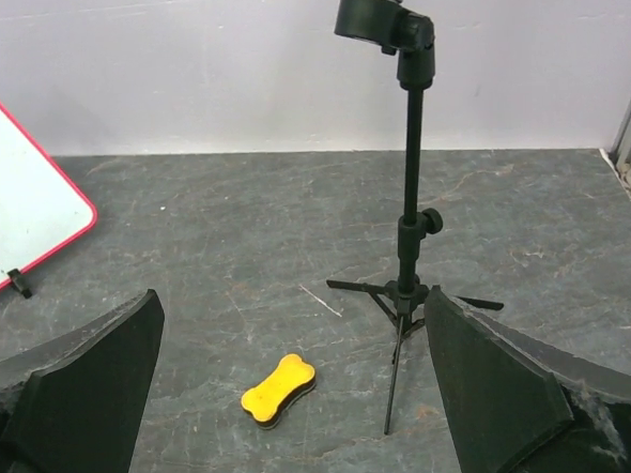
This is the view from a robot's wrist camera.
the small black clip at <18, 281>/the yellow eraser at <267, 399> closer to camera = The yellow eraser.
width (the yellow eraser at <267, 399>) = 35 millimetres.
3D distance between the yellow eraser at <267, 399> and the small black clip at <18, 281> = 378 millimetres.
